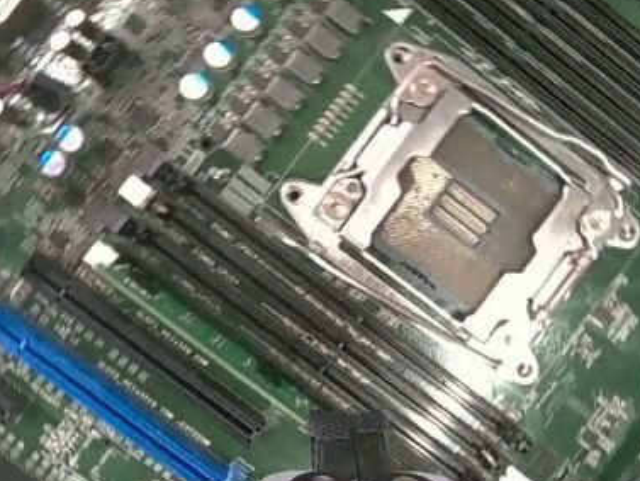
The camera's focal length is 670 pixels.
Prompt: the socket near (x=460, y=209) further than 470 millimeters from cam
Answer 'can't see it' if you can't see it.
Response: no

Prompt: How far from the camera would you say point (x=90, y=422) is? I need it in millimeters.
Response: around 220 millimeters

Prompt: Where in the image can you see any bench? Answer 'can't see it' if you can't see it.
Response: can't see it

Prompt: Looking at this photo, what's the depth of point (x=564, y=237)? I need it in millimeters.
Response: around 216 millimeters

